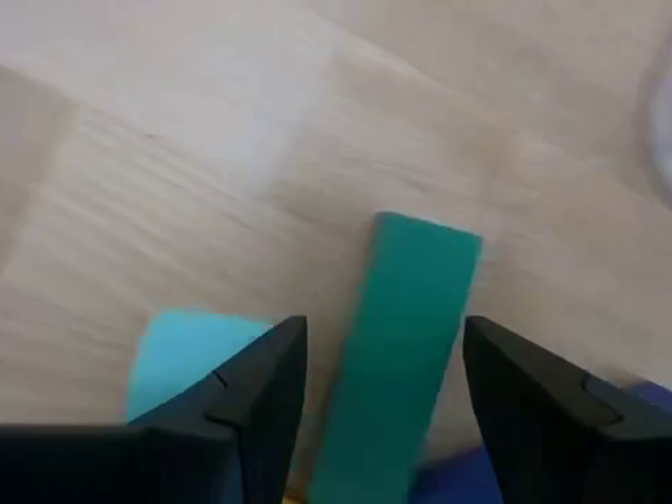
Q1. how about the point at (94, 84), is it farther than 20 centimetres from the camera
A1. No

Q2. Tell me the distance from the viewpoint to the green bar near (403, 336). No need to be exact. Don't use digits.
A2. Eleven centimetres

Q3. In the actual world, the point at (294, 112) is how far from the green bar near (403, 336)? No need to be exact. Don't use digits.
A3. Six centimetres

